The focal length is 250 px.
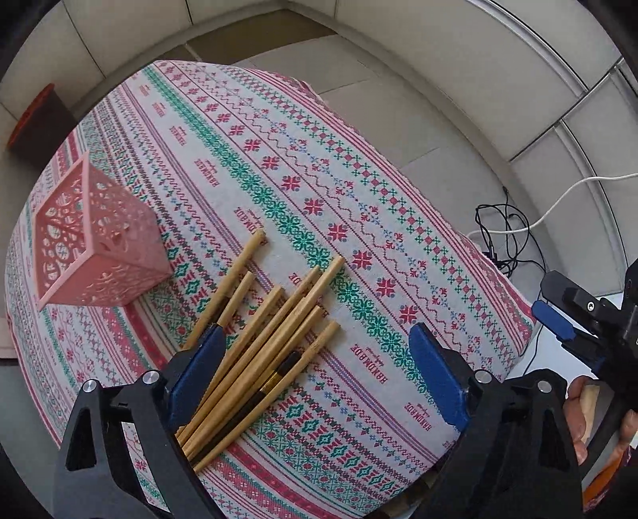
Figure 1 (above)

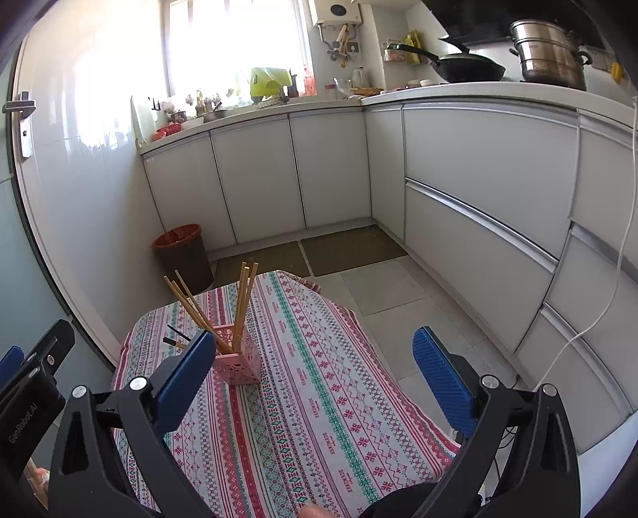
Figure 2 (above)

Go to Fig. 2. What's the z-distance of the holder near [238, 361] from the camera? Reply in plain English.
From the lens, the holder near [238, 361] is about 36.9cm away.
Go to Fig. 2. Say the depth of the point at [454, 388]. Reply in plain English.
From the look of it, the point at [454, 388] is 6.9cm from the camera.
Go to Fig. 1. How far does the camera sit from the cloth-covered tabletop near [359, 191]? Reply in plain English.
Along the camera's viewing axis, the cloth-covered tabletop near [359, 191] is 20.2cm out.
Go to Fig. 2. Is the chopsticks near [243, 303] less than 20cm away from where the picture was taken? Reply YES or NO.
NO
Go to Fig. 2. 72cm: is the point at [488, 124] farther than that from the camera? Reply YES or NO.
NO
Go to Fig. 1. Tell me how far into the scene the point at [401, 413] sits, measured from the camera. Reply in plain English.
The point at [401, 413] appears at a camera distance of 16.9cm.
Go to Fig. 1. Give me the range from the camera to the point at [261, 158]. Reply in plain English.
Relative to the camera, the point at [261, 158] sits at a depth of 20.3cm.
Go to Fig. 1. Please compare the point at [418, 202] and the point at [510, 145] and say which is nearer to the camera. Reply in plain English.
Depth-wise, of the point at [418, 202] and the point at [510, 145], the nearer is the point at [418, 202].
